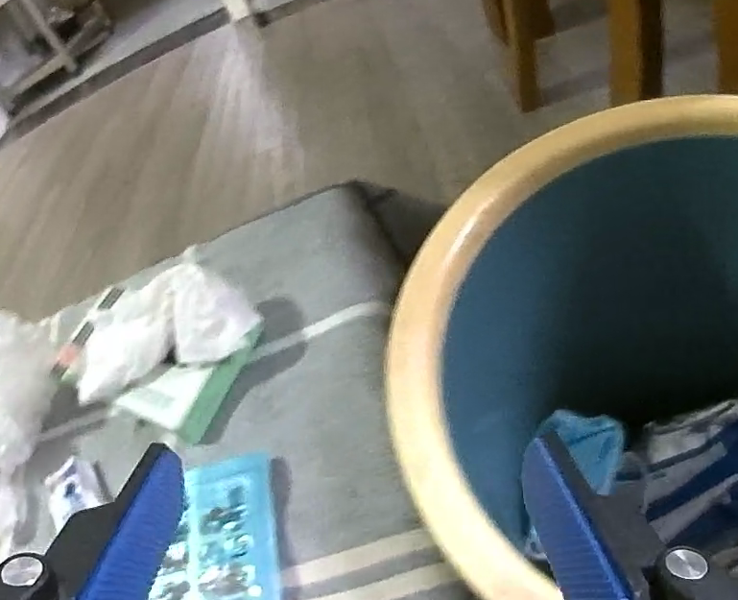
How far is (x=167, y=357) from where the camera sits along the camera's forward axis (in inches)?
10.97

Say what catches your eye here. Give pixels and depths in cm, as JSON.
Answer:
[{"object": "blue blister pack", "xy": [217, 576], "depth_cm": 20.3}]

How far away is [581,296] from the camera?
30.7cm

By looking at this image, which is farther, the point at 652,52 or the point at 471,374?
the point at 652,52

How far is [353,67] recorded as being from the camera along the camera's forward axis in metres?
1.03

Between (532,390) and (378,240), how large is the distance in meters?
0.12

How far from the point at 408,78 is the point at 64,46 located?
5.653 feet

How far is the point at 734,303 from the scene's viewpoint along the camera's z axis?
1.010 ft

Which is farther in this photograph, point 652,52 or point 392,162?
point 392,162

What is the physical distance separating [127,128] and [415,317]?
1.28 meters

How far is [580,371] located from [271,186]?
0.61m

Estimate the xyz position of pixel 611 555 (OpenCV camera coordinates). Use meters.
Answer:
(0.036, 0.038, 0.076)

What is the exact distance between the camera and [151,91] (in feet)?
4.59

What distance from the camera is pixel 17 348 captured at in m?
0.29

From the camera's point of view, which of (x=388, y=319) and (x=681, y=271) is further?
(x=681, y=271)

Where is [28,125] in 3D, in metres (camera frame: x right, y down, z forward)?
(-1.214, -0.625, 1.797)

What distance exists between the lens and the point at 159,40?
5.788 feet

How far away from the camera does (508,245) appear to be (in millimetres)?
263
